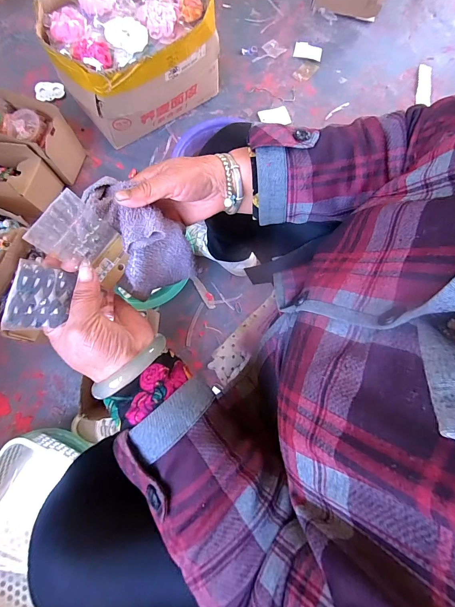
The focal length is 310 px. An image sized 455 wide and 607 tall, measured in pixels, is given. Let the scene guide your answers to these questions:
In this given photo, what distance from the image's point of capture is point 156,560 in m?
0.32

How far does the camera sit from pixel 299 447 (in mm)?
243

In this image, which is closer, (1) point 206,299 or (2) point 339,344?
(2) point 339,344

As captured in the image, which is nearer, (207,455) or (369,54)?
(207,455)

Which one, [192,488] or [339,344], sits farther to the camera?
[192,488]

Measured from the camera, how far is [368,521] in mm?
197

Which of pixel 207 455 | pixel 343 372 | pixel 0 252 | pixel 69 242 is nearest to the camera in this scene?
pixel 343 372

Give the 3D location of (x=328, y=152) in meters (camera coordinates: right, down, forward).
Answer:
(0.100, -0.154, 0.296)

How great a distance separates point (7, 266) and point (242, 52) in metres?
0.95

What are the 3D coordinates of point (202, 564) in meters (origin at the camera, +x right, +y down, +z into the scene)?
(-0.021, 0.185, 0.275)

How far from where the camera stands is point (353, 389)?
0.21 metres

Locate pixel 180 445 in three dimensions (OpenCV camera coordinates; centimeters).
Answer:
(-3.9, 10.6, 27.4)

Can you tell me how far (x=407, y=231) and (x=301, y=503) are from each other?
0.20 m

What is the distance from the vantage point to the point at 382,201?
0.895 feet

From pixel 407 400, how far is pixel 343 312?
0.07m

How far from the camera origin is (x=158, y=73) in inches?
24.51

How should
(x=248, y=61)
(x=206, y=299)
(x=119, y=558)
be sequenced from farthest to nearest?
(x=248, y=61)
(x=206, y=299)
(x=119, y=558)

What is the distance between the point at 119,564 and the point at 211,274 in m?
0.58

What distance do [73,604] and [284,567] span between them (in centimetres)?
17.6

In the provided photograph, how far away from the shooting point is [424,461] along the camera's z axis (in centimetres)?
16.6

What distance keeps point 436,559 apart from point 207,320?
65.0 centimetres

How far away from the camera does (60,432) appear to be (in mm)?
682

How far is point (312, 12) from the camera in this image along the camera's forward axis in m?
0.94
